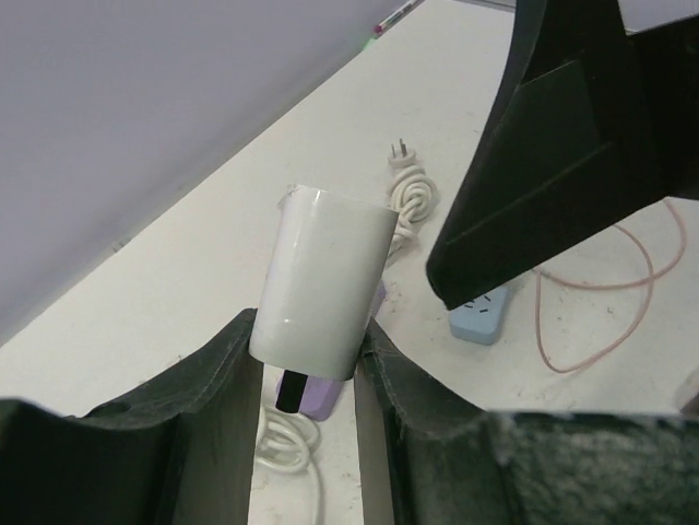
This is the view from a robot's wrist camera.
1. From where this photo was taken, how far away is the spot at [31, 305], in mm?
620 mm
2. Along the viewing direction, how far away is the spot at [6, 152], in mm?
512 mm
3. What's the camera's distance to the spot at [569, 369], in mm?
428 mm
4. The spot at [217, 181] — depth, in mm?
679 mm
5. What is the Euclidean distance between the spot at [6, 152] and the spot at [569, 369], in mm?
629 mm
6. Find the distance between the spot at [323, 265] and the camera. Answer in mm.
104 mm
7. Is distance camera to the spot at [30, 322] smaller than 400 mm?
No
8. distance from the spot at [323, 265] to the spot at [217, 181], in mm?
615 mm
